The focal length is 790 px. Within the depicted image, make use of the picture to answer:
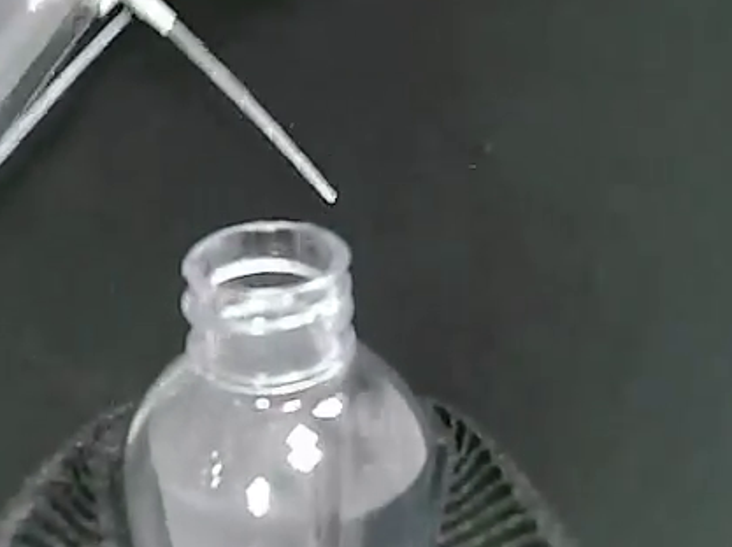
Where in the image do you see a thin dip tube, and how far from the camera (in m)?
(243, 102), 0.282 m

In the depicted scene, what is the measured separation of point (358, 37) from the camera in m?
0.30

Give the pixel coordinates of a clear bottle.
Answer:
[279, 500]

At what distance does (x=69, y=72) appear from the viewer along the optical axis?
0.836ft

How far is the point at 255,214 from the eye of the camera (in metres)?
0.29

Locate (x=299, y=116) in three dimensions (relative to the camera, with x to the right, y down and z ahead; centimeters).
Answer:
(-2.5, -5.7, 29.4)

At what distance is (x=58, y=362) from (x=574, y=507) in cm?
24.1

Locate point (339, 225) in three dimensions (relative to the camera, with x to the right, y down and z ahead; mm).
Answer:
(-10, -18, 304)

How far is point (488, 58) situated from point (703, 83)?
0.403 feet

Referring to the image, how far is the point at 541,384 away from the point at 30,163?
0.23 meters

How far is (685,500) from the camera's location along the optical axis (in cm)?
40.5

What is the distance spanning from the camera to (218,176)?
281 mm

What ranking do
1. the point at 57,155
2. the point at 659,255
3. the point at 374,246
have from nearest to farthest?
1. the point at 57,155
2. the point at 374,246
3. the point at 659,255

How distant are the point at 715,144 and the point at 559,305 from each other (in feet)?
0.39

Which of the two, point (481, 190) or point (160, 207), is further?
point (481, 190)

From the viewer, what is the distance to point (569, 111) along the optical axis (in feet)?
1.16

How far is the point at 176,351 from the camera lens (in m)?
0.28

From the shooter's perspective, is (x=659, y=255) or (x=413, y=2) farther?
(x=659, y=255)

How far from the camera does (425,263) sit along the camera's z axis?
324 millimetres

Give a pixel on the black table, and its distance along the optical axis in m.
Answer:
[608,165], 0.366 m
